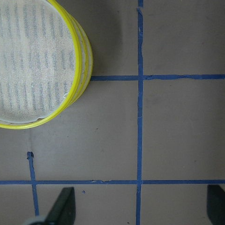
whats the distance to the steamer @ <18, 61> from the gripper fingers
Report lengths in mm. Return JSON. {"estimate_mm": 306}
